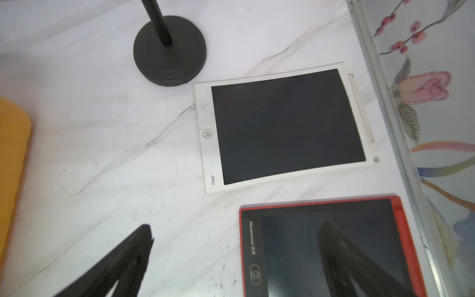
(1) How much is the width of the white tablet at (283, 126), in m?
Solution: About 0.153 m across.
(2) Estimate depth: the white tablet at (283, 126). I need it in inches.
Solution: I'd estimate 9.9 in.
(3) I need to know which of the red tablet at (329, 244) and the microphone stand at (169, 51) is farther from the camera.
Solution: The farther one is the microphone stand.
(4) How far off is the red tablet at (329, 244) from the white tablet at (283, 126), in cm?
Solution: Around 18.2 cm.
